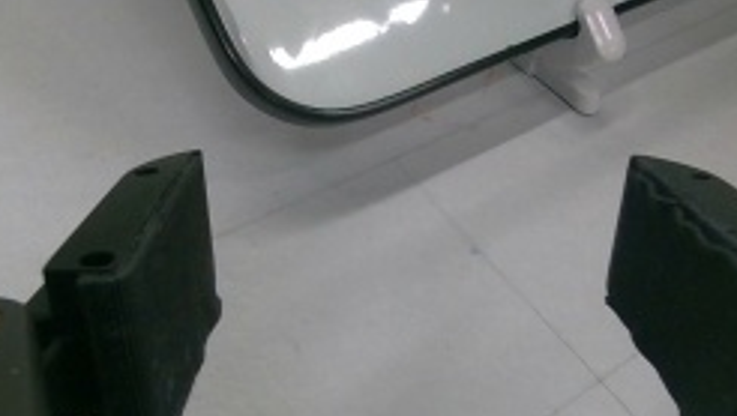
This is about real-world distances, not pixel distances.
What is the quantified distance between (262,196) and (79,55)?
0.093 meters

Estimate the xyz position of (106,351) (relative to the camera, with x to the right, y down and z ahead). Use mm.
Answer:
(-32, 18, 78)

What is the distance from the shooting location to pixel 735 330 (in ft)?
0.258

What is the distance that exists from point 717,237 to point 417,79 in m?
0.115

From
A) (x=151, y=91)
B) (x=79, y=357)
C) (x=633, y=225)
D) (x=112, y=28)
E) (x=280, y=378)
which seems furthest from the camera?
(x=112, y=28)

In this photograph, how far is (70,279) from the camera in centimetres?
7.7

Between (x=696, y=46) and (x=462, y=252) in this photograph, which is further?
(x=696, y=46)

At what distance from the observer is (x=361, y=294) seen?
0.177 m

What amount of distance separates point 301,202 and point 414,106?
5.9 cm

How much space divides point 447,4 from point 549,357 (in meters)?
0.104

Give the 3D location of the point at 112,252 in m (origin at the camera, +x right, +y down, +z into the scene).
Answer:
(-0.032, 0.006, 0.080)

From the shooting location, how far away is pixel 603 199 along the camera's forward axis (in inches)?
8.14

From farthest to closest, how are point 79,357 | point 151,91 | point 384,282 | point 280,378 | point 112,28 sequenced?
point 112,28, point 151,91, point 384,282, point 280,378, point 79,357

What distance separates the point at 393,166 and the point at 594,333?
0.080 metres

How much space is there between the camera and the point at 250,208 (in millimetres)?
194

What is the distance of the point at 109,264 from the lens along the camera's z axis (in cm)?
7.9

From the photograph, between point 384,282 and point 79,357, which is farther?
point 384,282

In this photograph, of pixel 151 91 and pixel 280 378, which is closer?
pixel 280 378

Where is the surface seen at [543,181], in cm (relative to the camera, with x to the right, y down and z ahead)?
(5.6, -0.8, 21.0)

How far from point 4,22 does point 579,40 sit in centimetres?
20.3

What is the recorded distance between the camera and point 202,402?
0.153m

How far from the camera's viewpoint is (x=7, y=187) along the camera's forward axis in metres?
0.192

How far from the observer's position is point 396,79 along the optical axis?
18.4 centimetres
